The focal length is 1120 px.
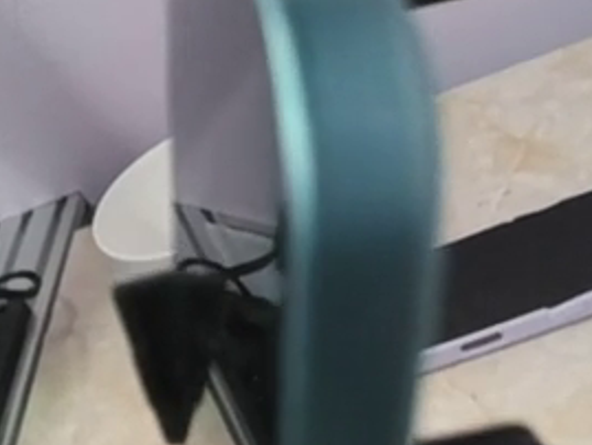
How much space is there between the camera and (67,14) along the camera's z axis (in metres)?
0.718

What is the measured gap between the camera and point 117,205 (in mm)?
629

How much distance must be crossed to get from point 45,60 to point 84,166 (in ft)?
0.289

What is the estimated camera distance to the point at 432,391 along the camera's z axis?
501 millimetres

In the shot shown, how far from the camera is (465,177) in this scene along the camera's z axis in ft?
2.010

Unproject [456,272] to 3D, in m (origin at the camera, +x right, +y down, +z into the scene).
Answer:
(0.077, 0.024, 0.536)

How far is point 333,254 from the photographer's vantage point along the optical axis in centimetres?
5.6

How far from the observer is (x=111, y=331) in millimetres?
646

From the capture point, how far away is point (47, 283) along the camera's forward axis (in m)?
0.720

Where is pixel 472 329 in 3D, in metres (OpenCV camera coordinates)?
(0.079, 0.048, 0.502)

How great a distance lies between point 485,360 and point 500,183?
0.127m

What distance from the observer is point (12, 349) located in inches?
26.08

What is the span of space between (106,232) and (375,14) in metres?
0.559

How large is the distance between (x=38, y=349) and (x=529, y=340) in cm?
31.2

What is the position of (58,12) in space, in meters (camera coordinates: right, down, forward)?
(-0.155, -0.138, 0.717)

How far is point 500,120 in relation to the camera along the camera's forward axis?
2.098ft
